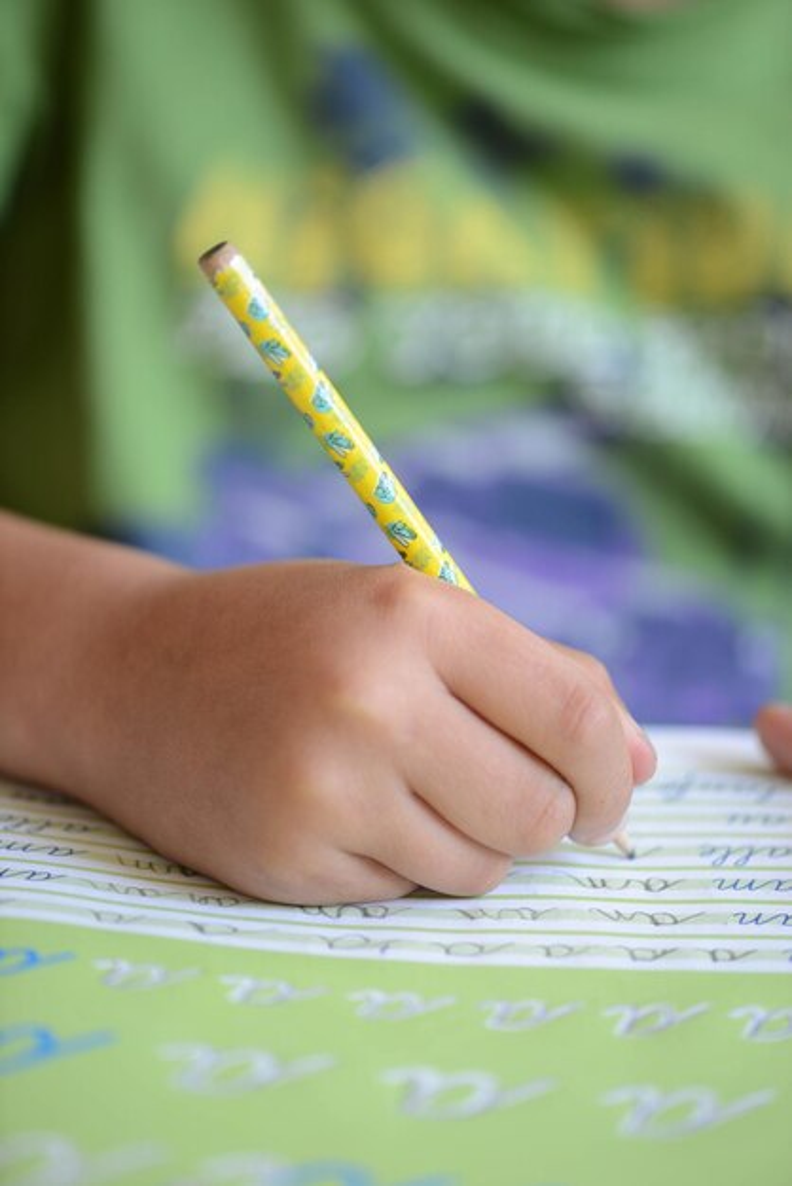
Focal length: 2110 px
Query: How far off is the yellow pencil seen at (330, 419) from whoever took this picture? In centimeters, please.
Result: 41.7 cm
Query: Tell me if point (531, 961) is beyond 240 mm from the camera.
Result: Yes
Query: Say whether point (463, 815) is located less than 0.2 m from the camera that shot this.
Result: No
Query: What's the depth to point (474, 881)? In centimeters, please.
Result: 41.4 cm
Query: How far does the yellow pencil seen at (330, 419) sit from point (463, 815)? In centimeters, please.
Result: 8.2 cm
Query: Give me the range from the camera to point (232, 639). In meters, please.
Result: 0.430 m
